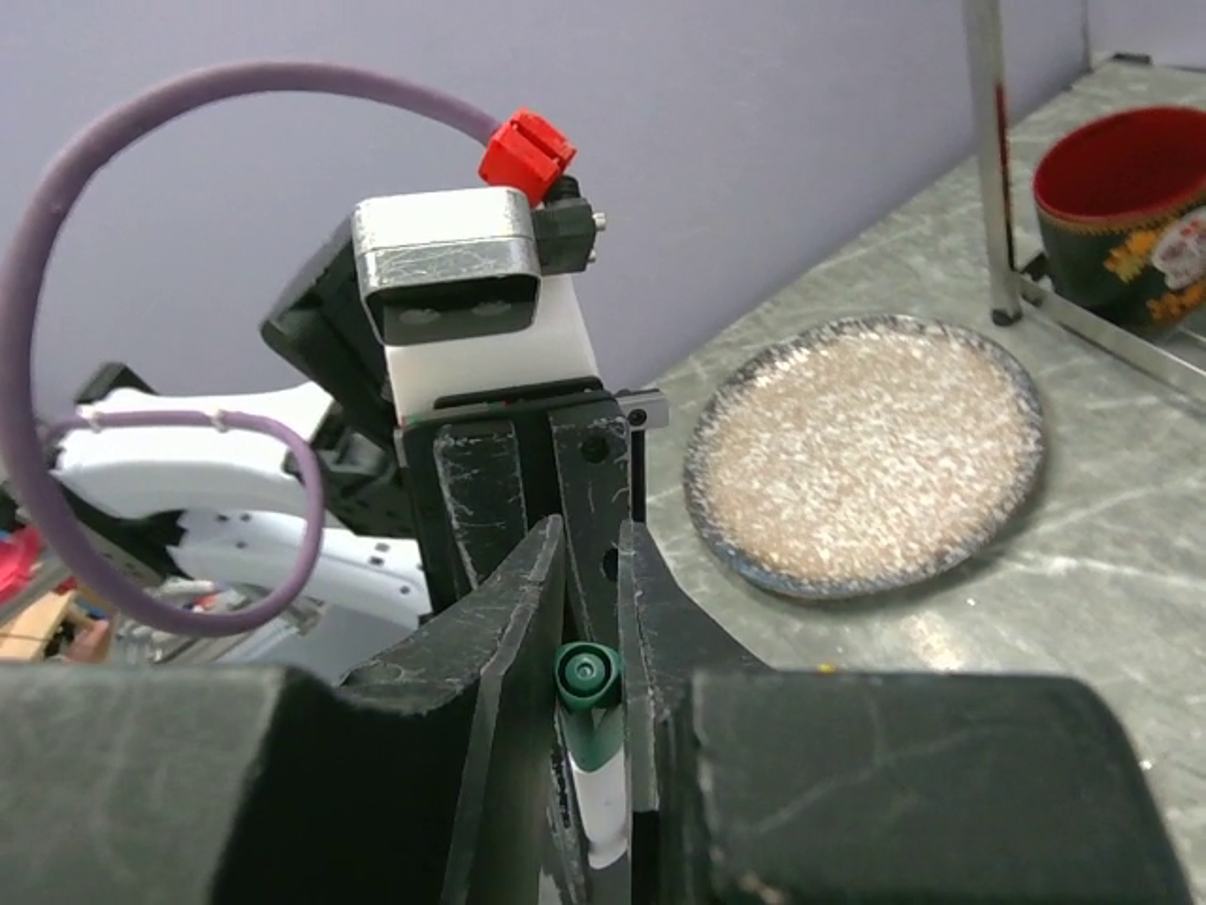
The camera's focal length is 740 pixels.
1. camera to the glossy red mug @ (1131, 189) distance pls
50.8 centimeters, roughly.
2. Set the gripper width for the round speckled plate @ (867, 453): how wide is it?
I'd say 26.9 centimeters.
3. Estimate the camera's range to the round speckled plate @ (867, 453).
57.7 centimeters or so.
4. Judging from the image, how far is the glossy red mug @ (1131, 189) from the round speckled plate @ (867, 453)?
Estimated: 25.4 centimeters.
